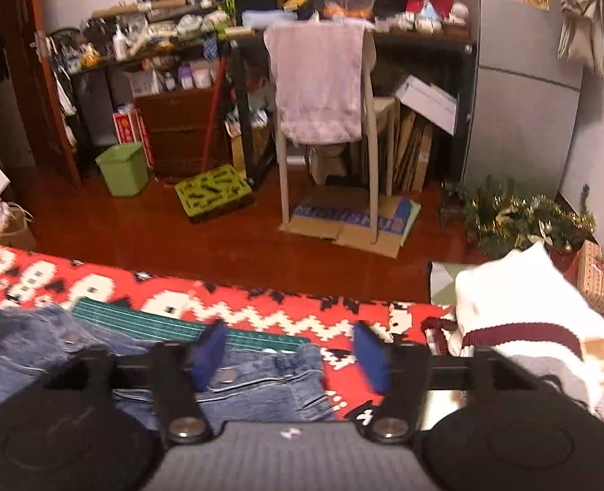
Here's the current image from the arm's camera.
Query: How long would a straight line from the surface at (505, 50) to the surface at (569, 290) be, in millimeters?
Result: 1218 millimeters
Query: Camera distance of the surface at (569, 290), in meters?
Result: 0.200 meters
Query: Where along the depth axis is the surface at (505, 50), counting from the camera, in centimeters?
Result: 97.1 centimeters
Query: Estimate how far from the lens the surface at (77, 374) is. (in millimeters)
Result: 68 millimeters
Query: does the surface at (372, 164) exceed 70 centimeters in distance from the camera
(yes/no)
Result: Yes
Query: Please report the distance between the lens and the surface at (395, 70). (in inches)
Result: 51.6 inches
